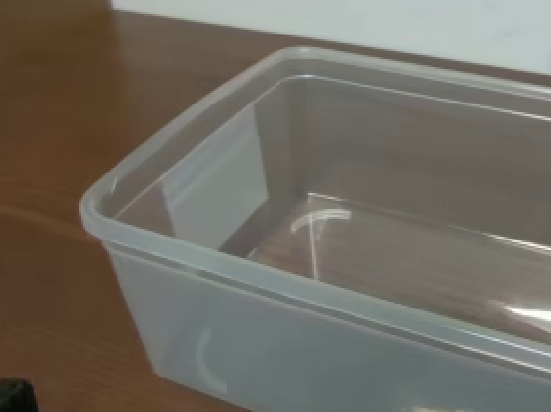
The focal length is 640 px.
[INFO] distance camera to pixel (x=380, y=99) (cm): 35.0
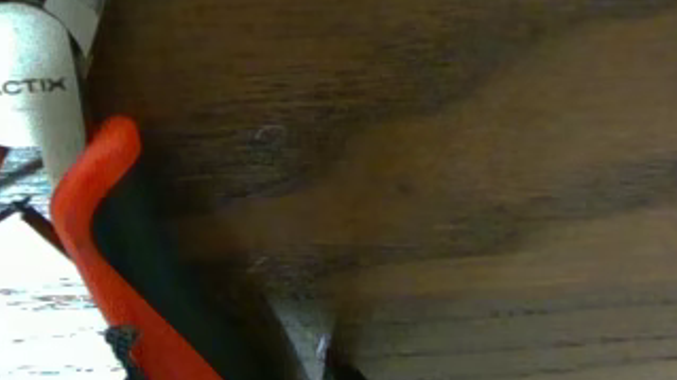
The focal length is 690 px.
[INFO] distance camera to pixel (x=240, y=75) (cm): 7.8
